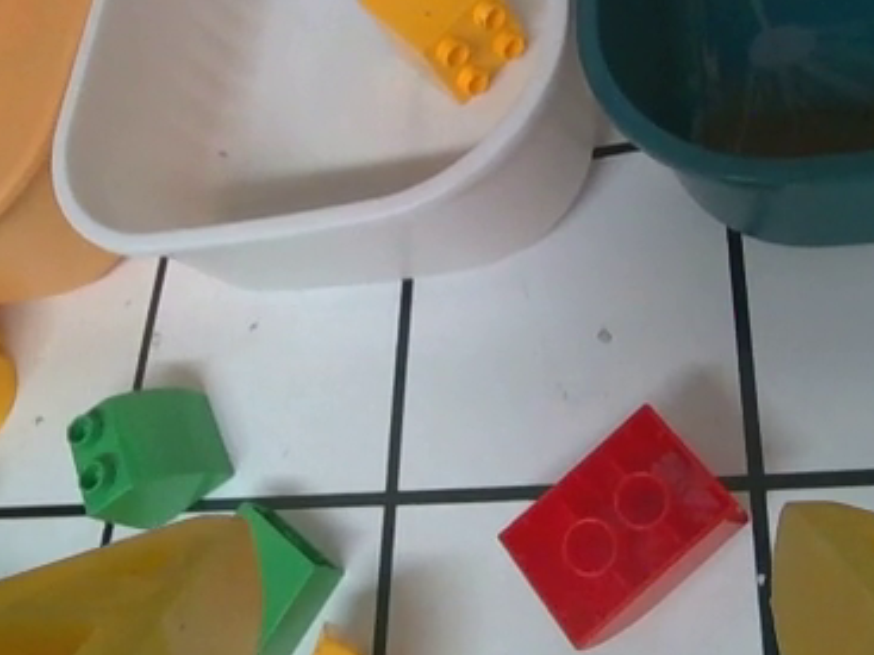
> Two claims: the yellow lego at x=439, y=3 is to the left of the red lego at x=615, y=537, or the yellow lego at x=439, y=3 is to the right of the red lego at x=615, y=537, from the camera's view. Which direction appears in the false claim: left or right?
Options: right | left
right
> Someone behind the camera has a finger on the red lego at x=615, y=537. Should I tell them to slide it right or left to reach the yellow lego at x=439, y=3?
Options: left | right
left
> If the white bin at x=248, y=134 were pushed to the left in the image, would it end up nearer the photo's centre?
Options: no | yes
no
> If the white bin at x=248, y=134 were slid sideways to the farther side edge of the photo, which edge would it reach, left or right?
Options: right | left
right
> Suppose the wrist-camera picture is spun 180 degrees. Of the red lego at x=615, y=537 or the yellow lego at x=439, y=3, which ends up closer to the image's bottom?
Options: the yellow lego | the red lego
the yellow lego
